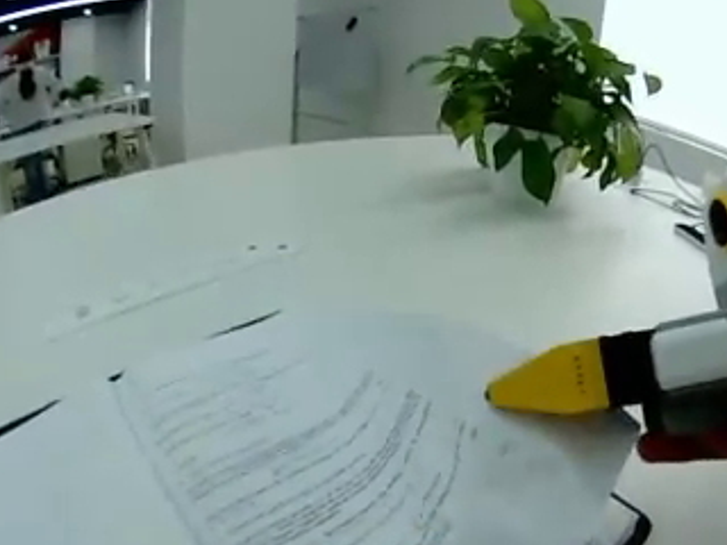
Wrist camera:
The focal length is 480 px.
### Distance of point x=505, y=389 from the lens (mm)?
173 mm

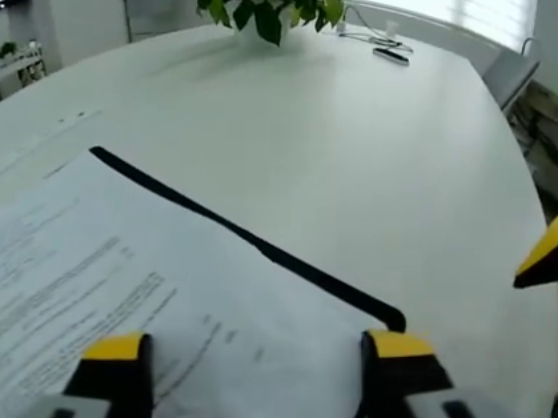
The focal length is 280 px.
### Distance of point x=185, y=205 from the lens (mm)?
193 mm

